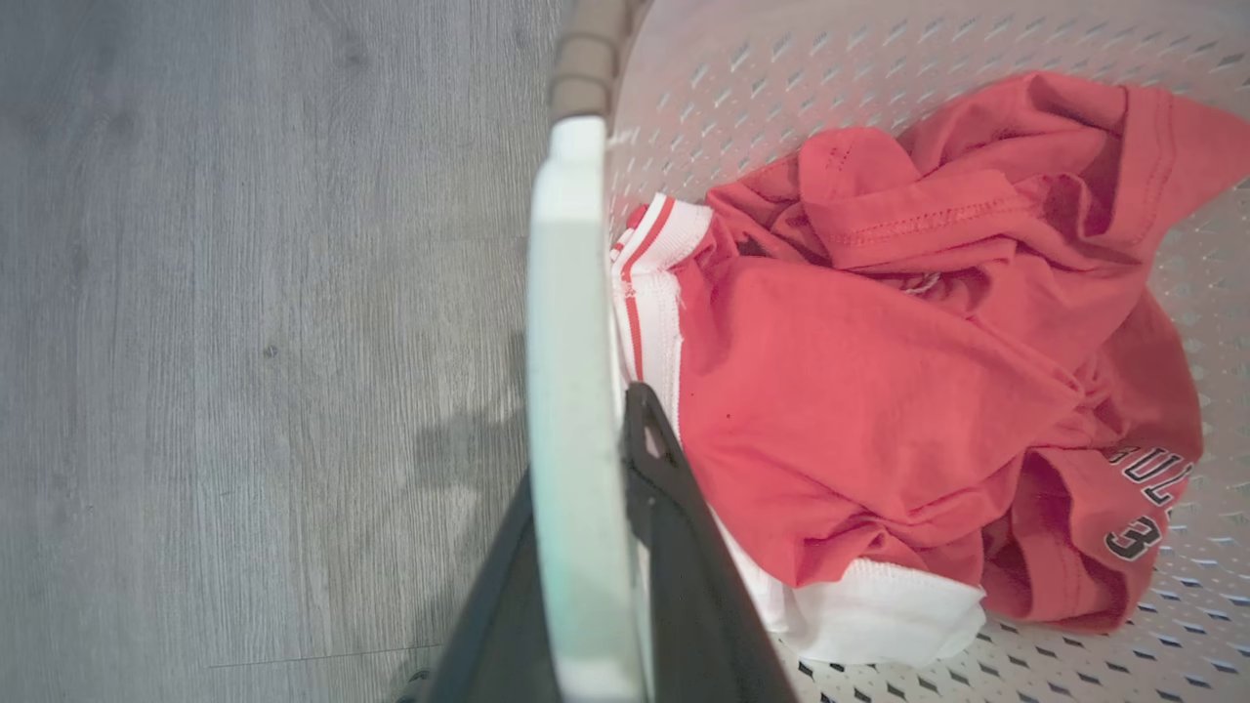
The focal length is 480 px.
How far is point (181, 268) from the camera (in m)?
0.363
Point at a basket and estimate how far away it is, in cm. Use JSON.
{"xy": [700, 81], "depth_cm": 13.2}
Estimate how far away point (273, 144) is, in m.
0.380
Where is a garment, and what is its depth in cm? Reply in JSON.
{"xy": [895, 328], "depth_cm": 16.6}
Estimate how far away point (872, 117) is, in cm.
17.1
